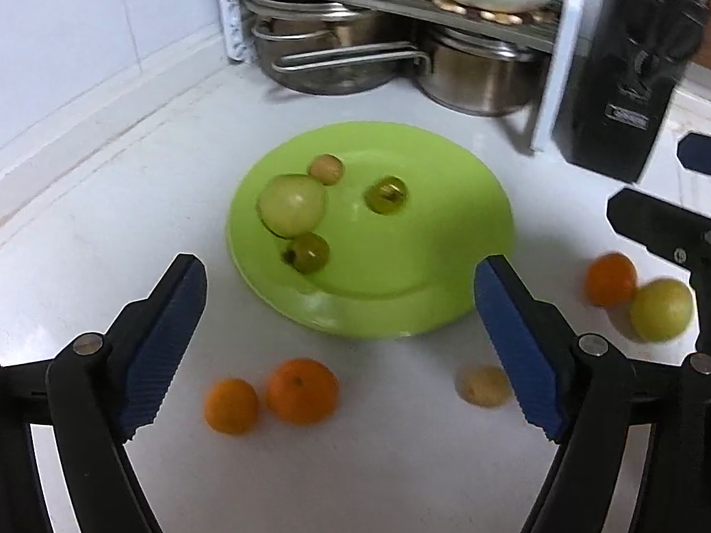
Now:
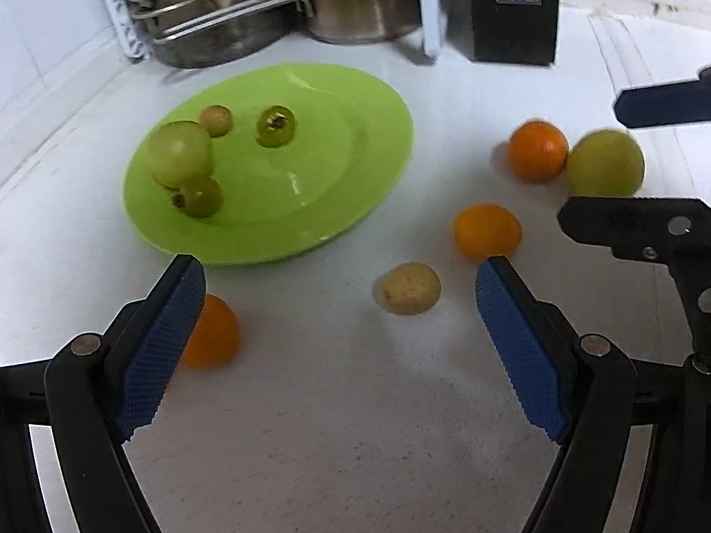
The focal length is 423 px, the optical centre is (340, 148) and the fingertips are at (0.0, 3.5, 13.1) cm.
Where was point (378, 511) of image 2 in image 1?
out of view
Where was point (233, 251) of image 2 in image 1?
[335, 318]
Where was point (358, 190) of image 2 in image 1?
[459, 285]
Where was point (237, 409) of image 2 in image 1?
[322, 463]
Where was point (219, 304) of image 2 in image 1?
[323, 370]
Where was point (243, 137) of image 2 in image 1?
[352, 194]
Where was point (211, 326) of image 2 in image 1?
[311, 387]
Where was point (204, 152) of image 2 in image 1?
[320, 210]
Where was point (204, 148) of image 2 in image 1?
[321, 206]
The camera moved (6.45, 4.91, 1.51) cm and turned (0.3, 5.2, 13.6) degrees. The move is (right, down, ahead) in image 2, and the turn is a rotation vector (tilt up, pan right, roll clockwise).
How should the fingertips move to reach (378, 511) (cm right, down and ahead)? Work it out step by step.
Match in image 1: out of view, so can't triangulate
Depth by eye ≈ 12.7 cm
Right of the camera ≈ 1.6 cm
Down from the camera ≈ 15.1 cm
Offset = (right, down, depth) − fingertips = (1.6, 15.1, 12.7) − (0.0, 3.5, 13.1) = (1.6, 11.6, -0.4) cm
Between the fingers? no
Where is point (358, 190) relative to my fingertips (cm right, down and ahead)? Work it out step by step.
Match in image 1: (459, 285)
Lens distortion: too large to triangulate
Depth by eye ≈ 25.9 cm
Right of the camera = (x − centre x) × depth / focal length = (358 − 340) × 25.9 / 423 = 1.1 cm
Down from the camera = (y − centre y) × depth / focal length = (190 − 148) × 25.9 / 423 = 2.6 cm
Offset = (right, down, depth) − fingertips = (1.1, 2.6, 25.9) − (0.0, 3.5, 13.1) = (1.1, -0.9, 12.8) cm
Between the fingers? no
